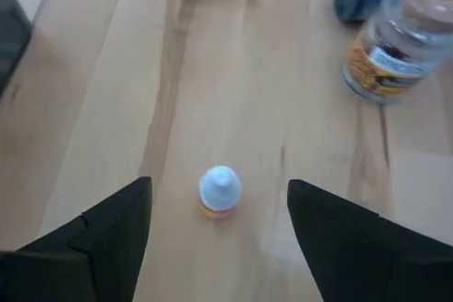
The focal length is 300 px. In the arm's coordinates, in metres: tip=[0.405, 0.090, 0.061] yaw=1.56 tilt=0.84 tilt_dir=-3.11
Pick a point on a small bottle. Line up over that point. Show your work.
Small bottle: pixel (424, 20)
Spot straight below the gripper: (220, 196)
Gap right in the picture ≈ 0.089 m
Gap up in the picture ≈ 0.067 m
Picture right, in the arm's axes = (cos(yaw), sin(yaw)) = (cos(1.56), sin(1.56)) = (0.011, 1.000)
Picture up, in the arm's axes = (-sin(yaw), cos(yaw)) = (-1.000, 0.011)
Move = gap right * picture right + gap up * picture up = 0.089 * (0.011, 1.000) + 0.067 * (-1.000, 0.011) = (-0.066, 0.090) m
Goal = tip + move = (0.405, 0.090) + (-0.066, 0.090) = (0.339, 0.180) m
Length of the move = sqrt((-0.066)^2 + 0.090^2) = 0.112 m
Already lined up (within 0.02 m)? 0.112 >= 0.02, so no
